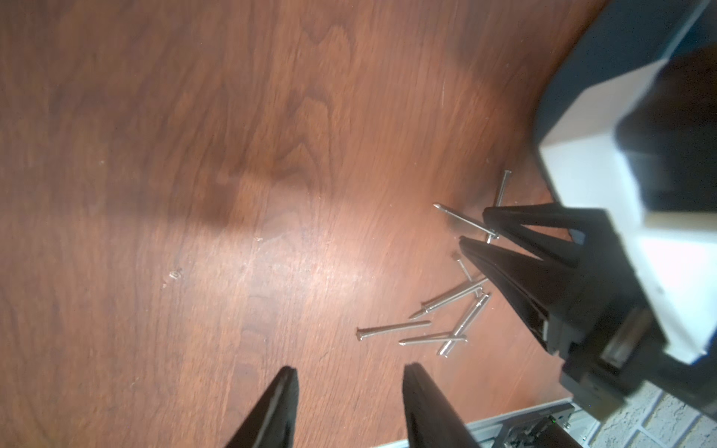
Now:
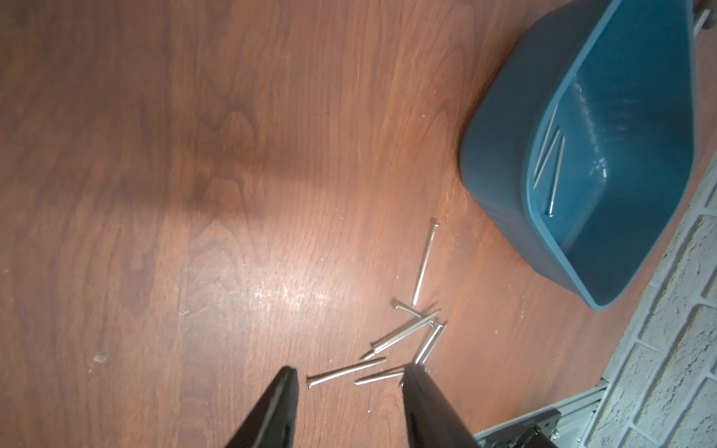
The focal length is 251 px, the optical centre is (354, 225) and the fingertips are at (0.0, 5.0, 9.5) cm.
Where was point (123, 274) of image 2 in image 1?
[209, 186]
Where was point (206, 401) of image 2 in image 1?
[264, 338]
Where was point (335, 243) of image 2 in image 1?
[405, 190]
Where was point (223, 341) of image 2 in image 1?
[288, 276]
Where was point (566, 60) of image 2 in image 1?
[680, 15]
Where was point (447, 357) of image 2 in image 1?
[485, 331]
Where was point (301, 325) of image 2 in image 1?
[361, 273]
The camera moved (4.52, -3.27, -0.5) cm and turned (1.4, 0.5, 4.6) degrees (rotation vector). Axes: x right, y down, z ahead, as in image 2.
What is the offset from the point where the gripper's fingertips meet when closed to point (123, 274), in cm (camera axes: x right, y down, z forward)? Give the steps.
Same point in image 1: (209, 186)
Lens distortion: small
With the camera's turn undone = (209, 186) rotated by (-1.4, -0.5, -4.6) degrees = (204, 204)
Parallax in x = 204 − 123 = 81 px
Pixels from centre = 204 − 354 = -150 px
Depth = (focal length × move right − pixels from centre × move ahead) ÷ parallax = (251 × 4.52 − (-150) × (-0.5)) ÷ 81 = (1134.52 − 75) ÷ 81 = 1059.52 ÷ 81 = 13.1 cm
Right of the camera ≈ -12.1 cm
Down from the camera ≈ 2.4 cm
Offset = (right, down, depth) − fingertips = (-12.1, 2.4, 13.1) − (0.0, 5.0, 9.5) = (-12.1, -2.6, 3.6) cm
Would closing now pinch that exact spot? no
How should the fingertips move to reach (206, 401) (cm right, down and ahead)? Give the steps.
Same point in image 1: (264, 338)
Lens distortion: small
With the camera's turn undone = (264, 338) rotated by (-1.4, -0.5, -4.6) degrees = (270, 353)
Parallax in x = 270 − 206 = 64 px
Pixels from centre = 270 − 354 = -84 px
Depth = (focal length × move right − pixels from centre × move ahead) ÷ parallax = (251 × 4.52 − (-84) × (-0.5)) ÷ 64 = (1134.52 − 42) ÷ 64 = 1092.52 ÷ 64 = 17.1 cm
Right of the camera ≈ -10.2 cm
Down from the camera ≈ 11.3 cm
Offset = (right, down, depth) − fingertips = (-10.2, 11.3, 17.1) − (0.0, 5.0, 9.5) = (-10.2, 6.3, 7.6) cm
Would closing now pinch that exact spot? no
